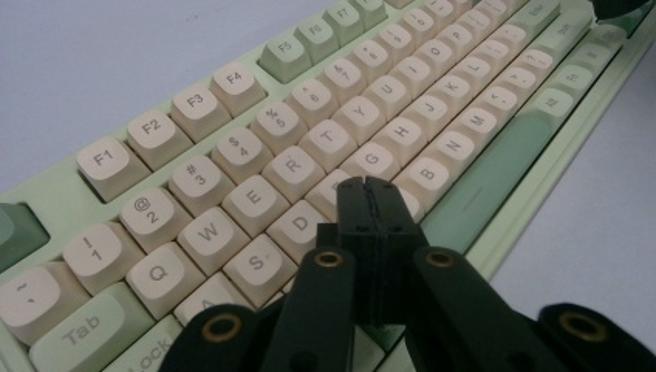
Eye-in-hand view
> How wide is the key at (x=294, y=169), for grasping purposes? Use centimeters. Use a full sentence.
The width across the key at (x=294, y=169) works out to 1.7cm.
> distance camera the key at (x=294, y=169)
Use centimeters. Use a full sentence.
The estimated depth of the key at (x=294, y=169) from the camera is 12.5cm.
